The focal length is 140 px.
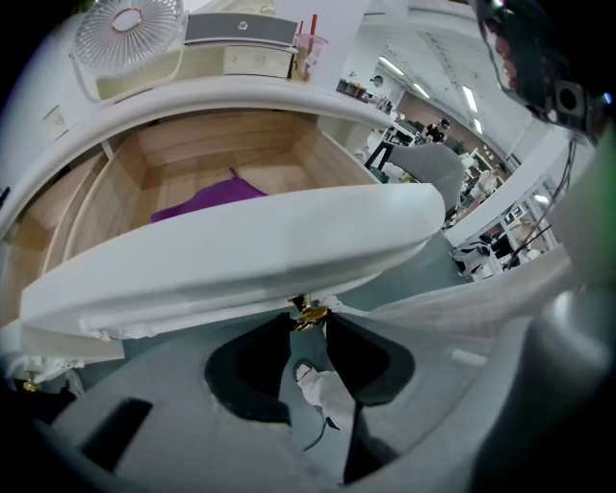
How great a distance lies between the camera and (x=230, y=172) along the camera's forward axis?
0.215 metres

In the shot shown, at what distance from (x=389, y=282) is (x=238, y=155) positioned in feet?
3.774

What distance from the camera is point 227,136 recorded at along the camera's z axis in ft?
0.667

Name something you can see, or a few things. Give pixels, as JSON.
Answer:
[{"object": "small gold knob", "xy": [310, 311]}]

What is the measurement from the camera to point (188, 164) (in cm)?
19.9

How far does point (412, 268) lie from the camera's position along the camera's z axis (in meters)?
1.128

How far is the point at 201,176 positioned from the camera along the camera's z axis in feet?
0.647

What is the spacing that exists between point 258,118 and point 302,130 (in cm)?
8.3

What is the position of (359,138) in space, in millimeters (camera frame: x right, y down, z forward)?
(110, -224, 261)

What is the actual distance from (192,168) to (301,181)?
7.78 inches

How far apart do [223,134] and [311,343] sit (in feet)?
2.735

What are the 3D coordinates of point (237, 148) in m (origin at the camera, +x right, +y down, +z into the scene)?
(-0.133, -0.179, 0.231)

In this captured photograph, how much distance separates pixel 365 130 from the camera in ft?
0.805

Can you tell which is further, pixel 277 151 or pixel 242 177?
pixel 277 151

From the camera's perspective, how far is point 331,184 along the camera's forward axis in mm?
216

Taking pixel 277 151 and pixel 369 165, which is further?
pixel 369 165

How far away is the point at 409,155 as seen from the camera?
0.685 m

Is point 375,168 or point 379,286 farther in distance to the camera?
point 379,286
